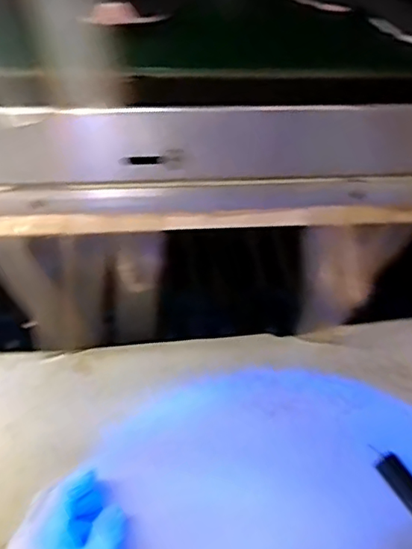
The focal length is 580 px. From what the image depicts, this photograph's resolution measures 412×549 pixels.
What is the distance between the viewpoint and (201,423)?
0.64 meters

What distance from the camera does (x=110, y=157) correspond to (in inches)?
35.55

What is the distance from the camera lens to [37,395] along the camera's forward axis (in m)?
0.69

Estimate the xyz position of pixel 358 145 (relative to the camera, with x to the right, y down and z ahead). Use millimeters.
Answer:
(226, -190, 868)

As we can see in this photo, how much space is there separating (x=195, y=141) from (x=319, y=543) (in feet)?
2.00

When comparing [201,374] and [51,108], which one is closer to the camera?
[51,108]

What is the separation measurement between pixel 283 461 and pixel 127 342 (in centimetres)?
24.7

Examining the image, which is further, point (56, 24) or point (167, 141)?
point (167, 141)

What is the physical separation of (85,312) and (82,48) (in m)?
0.30

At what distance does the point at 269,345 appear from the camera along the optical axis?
72.0 cm

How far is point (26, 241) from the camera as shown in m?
0.59

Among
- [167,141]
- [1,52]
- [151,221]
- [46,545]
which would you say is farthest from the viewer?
[167,141]

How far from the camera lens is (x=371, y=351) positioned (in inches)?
28.07

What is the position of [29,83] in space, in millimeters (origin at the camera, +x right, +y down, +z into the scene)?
(-136, -147, 472)

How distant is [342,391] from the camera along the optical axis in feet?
2.25

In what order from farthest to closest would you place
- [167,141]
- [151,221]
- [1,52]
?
[167,141], [151,221], [1,52]

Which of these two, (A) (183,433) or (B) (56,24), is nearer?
(B) (56,24)

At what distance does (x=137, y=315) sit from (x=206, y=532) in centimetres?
27.1

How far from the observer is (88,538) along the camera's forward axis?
0.54 metres

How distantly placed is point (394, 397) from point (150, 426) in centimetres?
29.6

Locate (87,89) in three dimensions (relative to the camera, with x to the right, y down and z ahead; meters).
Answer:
(-0.094, -0.148, 0.488)

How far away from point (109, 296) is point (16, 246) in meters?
0.14

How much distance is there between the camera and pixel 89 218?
1.909 feet
